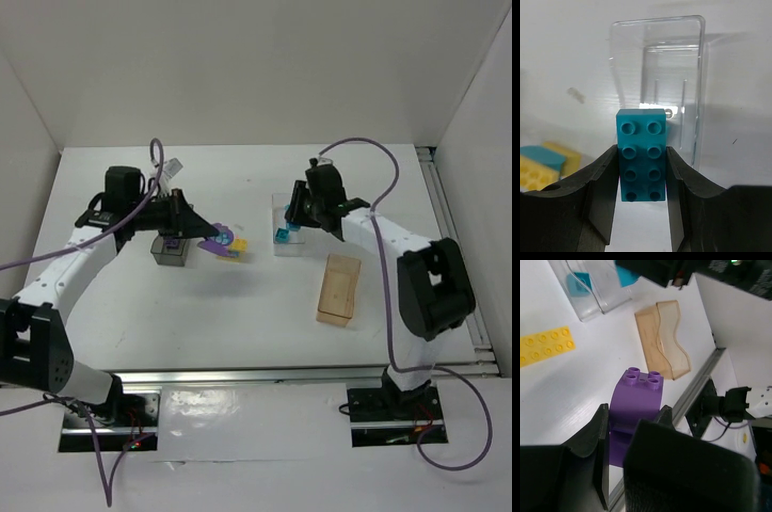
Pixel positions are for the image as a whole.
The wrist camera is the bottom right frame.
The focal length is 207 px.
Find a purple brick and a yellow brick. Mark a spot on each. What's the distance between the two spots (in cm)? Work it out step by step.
Purple brick: pixel (636, 399), depth ≈ 13.3 cm
Yellow brick: pixel (531, 351), depth ≈ 23.2 cm
Difference in the image plane ≈ 12.4 cm
Depth difference = 23.2 - 13.3 = 9.9 cm
Distance = √(difference in the image plane² + depth difference²) = √(12.4² + 9.9²) = 15.9 cm
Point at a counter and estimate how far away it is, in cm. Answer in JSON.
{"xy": [563, 391], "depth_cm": 32.9}
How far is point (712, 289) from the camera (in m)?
0.68
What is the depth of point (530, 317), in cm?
29.6
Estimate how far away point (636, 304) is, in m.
0.45
